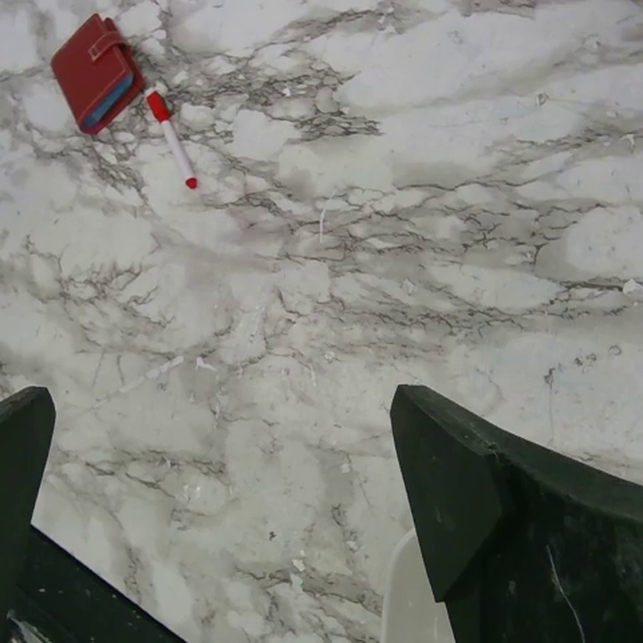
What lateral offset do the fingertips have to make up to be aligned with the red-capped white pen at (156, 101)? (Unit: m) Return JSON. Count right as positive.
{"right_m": -0.069}

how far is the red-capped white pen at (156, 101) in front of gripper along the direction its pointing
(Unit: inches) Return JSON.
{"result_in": 15.3}

